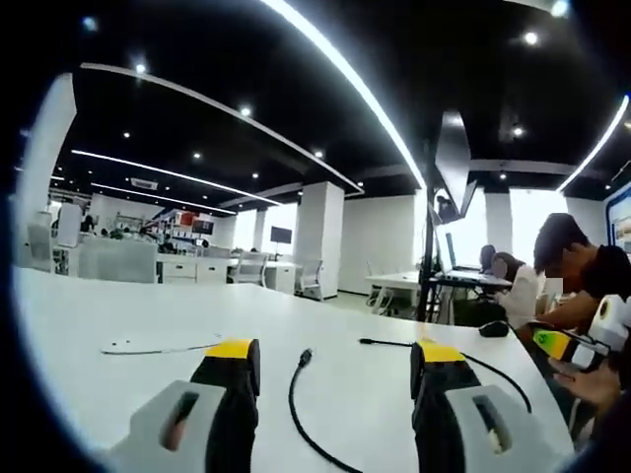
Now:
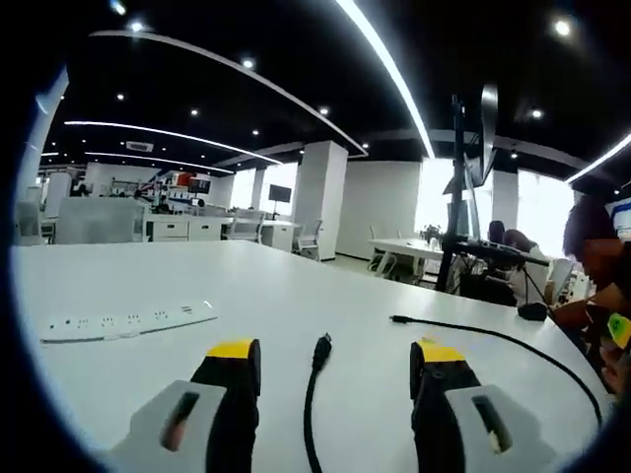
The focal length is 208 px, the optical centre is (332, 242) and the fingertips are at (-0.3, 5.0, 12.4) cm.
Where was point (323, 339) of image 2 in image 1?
[307, 351]
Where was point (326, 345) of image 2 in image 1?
[308, 355]
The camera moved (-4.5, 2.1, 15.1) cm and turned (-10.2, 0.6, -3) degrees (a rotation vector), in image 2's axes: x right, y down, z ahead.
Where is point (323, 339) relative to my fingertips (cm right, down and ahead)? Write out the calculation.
Match in image 1: (307, 351)
Lens distortion: too large to triangulate
Depth: about 20.6 cm
Right of the camera: about -0.9 cm
Down from the camera: about 10.4 cm
Offset = (right, down, depth) - fingertips = (-0.9, 10.4, 20.6) - (-0.3, 5.0, 12.4) = (-0.6, 5.4, 8.2) cm
Would closing now pinch that exact spot? no
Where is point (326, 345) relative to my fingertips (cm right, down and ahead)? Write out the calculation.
Match in image 1: (308, 355)
Lens distortion: too large to triangulate
Depth: about 19.9 cm
Right of the camera: about -0.6 cm
Down from the camera: about 10.8 cm
Offset = (right, down, depth) - fingertips = (-0.6, 10.8, 19.9) - (-0.3, 5.0, 12.4) = (-0.3, 5.8, 7.5) cm
Would closing now pinch that exact spot? no
